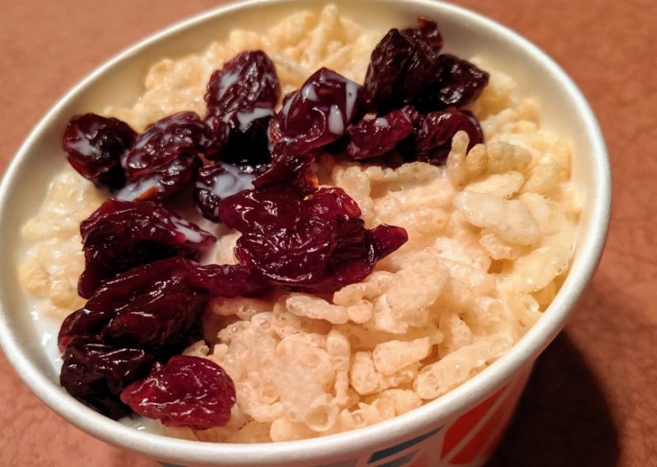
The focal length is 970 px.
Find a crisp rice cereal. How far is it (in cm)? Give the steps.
Location: (407, 294)
Edges: (19, 275), (573, 235)
Apparent size = sqrt((573 - 19)**2 + (275 - 235)**2) = 555 px
Real size ~ 7.5 cm
Distance = focal length * real size / apparent size = 970 * 7.5 / 555 = 13.1 cm
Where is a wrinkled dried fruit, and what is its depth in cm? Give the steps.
Location: (303, 237)
Edges: (219, 214), (389, 252)
Apparent size = sqrt((389 - 219)**2 + (252 - 214)**2) = 174 px
Real size ~ 2.3 cm
Distance = focal length * real size / apparent size = 970 * 2.3 / 174 = 12.8 cm
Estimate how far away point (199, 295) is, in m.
0.131
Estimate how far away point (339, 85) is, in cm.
14.7
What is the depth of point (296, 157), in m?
0.139
